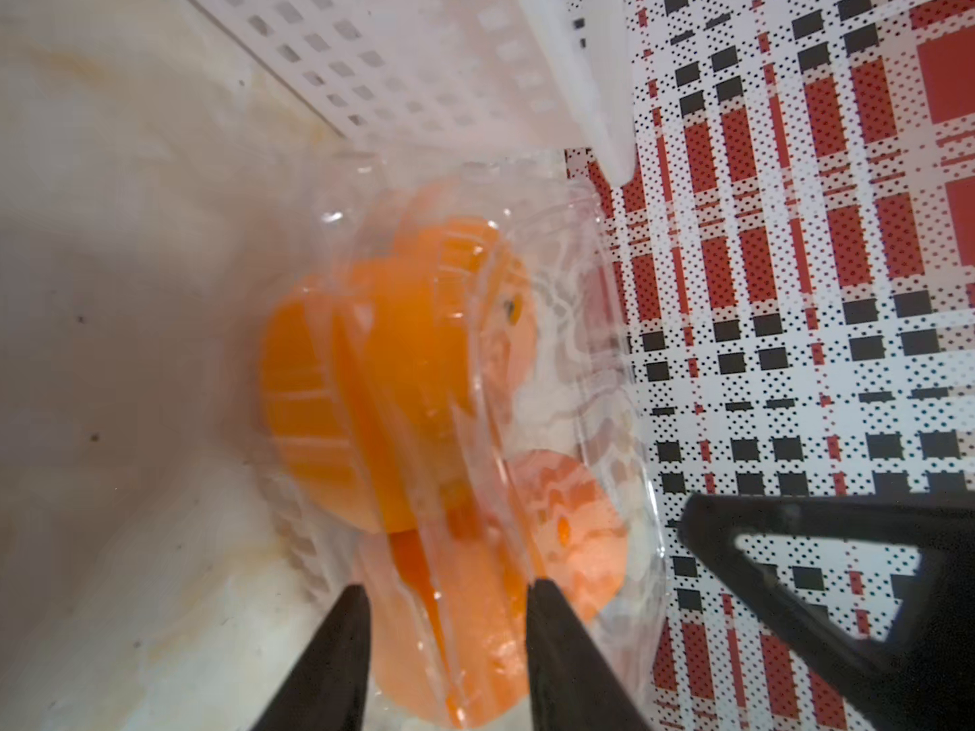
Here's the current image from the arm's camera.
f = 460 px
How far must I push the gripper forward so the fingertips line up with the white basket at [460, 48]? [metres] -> 0.081 metres.
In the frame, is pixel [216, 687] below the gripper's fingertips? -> Yes.
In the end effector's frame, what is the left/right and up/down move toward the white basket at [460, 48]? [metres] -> Right 0.004 metres and up 0.100 metres.
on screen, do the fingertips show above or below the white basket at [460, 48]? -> Below.
